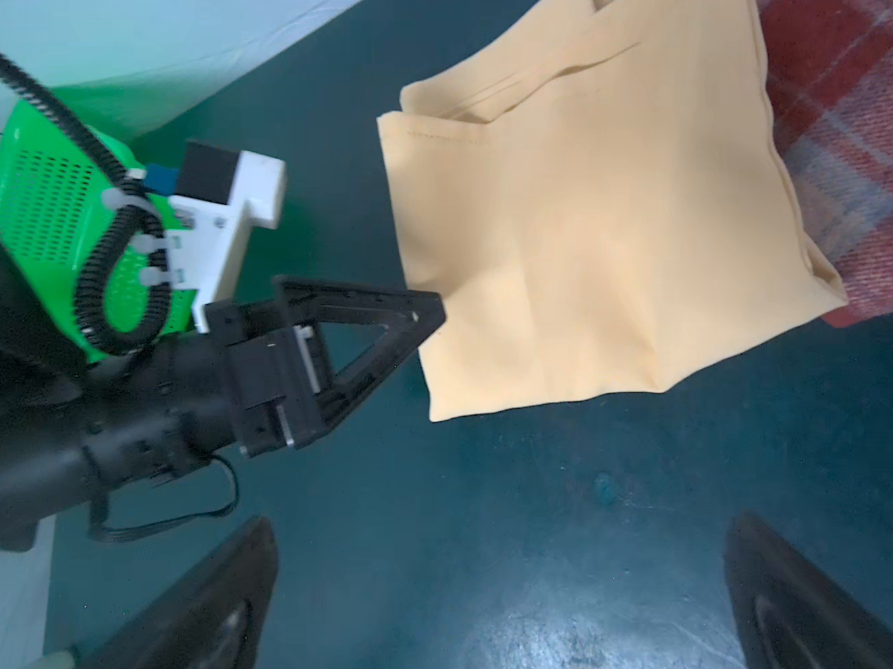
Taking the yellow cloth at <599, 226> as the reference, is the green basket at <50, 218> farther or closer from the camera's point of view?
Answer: farther
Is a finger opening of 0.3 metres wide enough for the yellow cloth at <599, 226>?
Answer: Yes
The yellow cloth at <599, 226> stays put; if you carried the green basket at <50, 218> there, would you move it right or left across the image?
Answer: right
